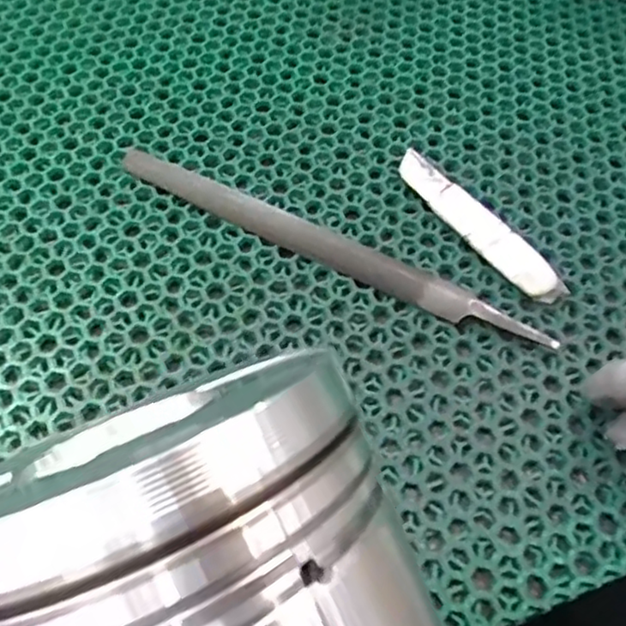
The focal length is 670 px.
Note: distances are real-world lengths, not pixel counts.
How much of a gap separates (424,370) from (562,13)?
0.929 ft

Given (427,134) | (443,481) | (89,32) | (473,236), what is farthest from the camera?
(89,32)

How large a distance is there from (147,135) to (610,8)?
0.316 m

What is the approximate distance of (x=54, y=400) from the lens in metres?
0.302

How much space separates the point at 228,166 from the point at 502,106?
16.8 centimetres

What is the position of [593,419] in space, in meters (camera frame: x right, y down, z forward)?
(0.128, 0.049, 0.305)

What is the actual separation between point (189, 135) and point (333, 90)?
0.092 metres

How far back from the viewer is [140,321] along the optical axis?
12.72 inches

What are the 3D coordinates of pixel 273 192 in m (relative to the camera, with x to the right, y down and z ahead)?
(-0.022, -0.066, 0.365)

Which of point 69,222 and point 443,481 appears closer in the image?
point 443,481

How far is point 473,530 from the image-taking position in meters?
0.280

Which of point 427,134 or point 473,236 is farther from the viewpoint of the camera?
point 427,134

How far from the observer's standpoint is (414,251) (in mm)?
347

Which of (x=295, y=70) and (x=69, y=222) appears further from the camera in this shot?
(x=295, y=70)

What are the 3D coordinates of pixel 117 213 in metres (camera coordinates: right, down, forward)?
(-0.104, -0.053, 0.356)

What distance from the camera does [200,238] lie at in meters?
0.348

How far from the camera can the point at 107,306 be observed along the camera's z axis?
0.326 m

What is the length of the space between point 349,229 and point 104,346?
5.43 inches

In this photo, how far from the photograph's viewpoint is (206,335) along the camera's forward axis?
0.321m

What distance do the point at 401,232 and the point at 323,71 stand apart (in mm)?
129

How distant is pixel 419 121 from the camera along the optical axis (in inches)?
15.43

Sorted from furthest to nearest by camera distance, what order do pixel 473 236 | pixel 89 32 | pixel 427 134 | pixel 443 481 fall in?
pixel 89 32 > pixel 427 134 > pixel 473 236 > pixel 443 481

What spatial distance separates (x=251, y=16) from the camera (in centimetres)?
43.6
